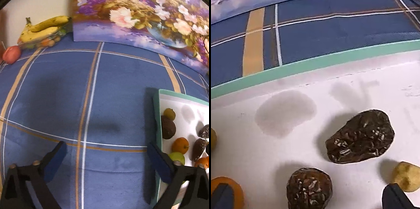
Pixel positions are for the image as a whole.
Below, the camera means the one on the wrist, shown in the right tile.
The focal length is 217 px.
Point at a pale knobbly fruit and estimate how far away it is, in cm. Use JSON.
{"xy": [408, 177], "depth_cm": 14.2}
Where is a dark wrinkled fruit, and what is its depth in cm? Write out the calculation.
Pixel: (308, 201)
Endpoints: (287, 204), (327, 204)
Size in pixels = 327 - 287 = 40 px
Actual size ≈ 2.8 cm
Distance from the camera = focal length · actual size / size in pixels = 217 · 2.8 / 40 = 15.2 cm
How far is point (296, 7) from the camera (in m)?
0.302
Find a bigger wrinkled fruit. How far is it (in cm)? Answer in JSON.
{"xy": [361, 137], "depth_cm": 15.6}
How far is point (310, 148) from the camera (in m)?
0.189
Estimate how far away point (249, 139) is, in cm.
20.3
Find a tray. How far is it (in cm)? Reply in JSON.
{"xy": [308, 62], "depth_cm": 20.0}
